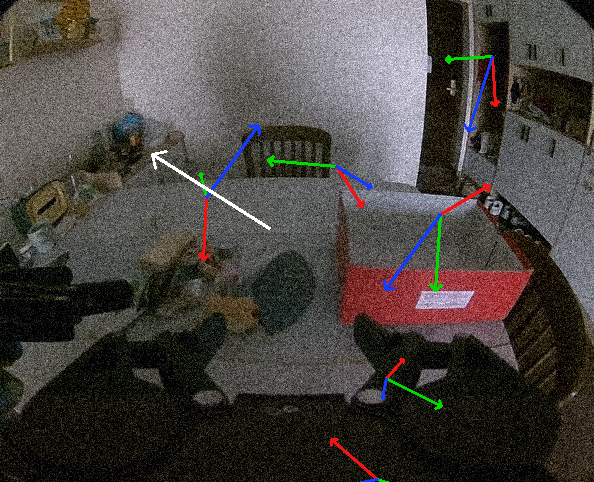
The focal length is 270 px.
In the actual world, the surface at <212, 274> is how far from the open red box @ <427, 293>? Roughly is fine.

It comes to 327 mm.

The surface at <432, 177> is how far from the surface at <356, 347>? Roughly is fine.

Straight line: 2908 mm.

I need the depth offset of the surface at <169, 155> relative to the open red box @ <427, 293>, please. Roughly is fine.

884 mm more distance.

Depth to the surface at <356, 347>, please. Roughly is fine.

Depth: 341 mm.

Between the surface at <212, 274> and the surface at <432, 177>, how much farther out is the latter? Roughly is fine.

Looks like 2214 mm.

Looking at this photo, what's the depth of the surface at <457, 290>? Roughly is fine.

It's about 305 mm away.

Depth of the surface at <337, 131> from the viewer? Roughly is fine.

I'd say 1299 mm.

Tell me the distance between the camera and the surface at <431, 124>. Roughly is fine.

2564 mm from the camera.

